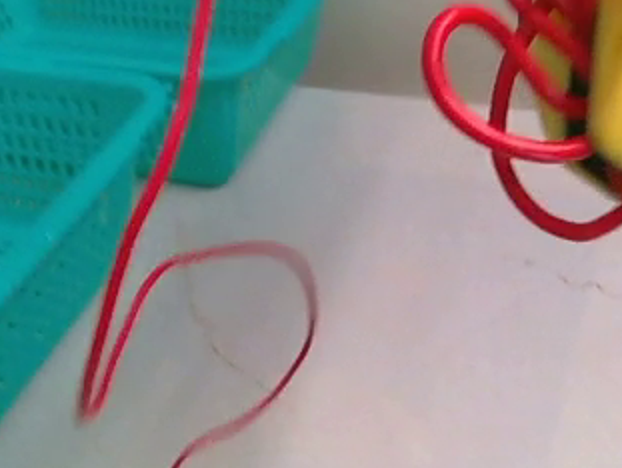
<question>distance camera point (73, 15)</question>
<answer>28.5 in</answer>
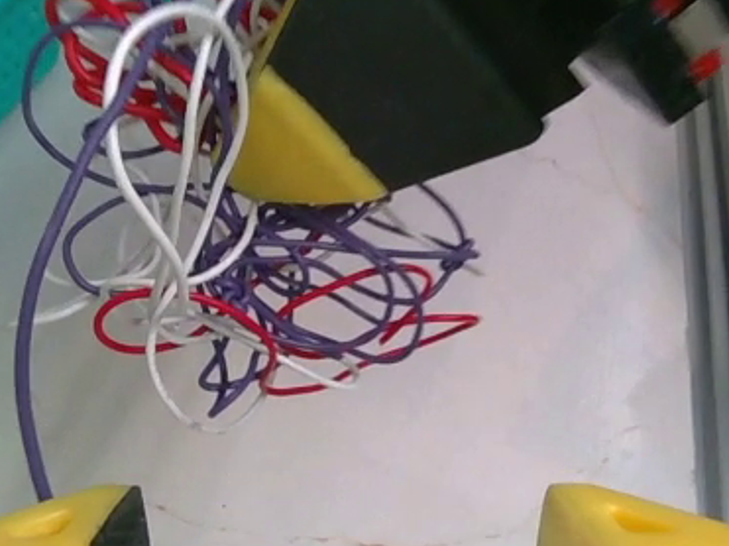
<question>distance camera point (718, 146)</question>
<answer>18.3 in</answer>
